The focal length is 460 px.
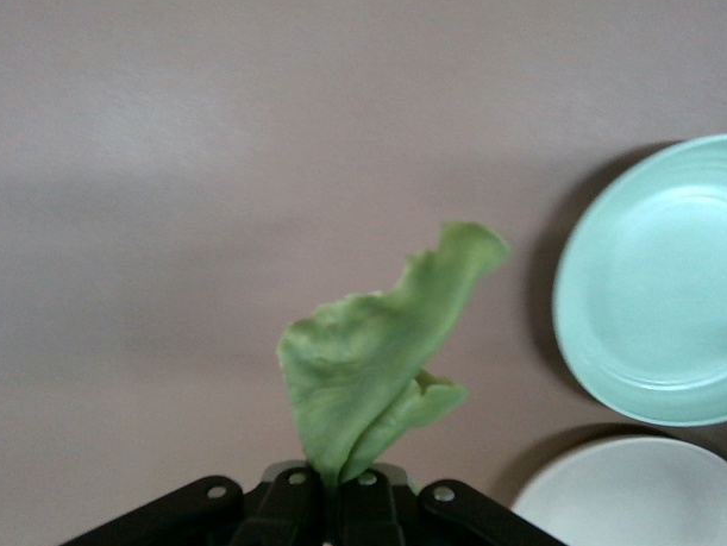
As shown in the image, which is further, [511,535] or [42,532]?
[42,532]

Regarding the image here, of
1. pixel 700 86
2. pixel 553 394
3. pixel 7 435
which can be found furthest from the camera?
pixel 7 435

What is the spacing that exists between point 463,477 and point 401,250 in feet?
0.632

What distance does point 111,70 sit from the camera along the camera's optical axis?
0.967 ft

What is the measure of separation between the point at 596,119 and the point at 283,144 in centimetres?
20.2

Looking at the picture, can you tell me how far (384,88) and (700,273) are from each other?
246 millimetres

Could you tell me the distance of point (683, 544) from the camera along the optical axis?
14.38 inches

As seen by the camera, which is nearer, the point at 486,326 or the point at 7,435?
the point at 486,326

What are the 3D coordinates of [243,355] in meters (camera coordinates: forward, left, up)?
(0.341, 0.089, -0.061)

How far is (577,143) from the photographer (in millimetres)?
297

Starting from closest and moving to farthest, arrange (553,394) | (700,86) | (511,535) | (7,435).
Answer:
(511,535) < (700,86) < (553,394) < (7,435)

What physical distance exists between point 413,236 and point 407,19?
0.134 m

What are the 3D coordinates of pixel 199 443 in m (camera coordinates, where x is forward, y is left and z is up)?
(0.362, 0.130, -0.134)

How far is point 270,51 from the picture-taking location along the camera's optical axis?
29.0 centimetres

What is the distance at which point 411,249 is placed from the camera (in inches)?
12.54

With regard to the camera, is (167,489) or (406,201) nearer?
(406,201)

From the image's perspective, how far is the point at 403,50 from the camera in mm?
287

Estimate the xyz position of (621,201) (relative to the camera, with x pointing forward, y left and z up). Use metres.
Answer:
(0.290, -0.165, 0.046)

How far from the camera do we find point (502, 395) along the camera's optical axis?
1.129ft

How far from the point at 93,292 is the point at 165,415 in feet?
0.355

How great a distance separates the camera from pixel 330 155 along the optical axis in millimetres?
304

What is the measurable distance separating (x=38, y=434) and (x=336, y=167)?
1.037ft

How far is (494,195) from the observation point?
12.10 inches
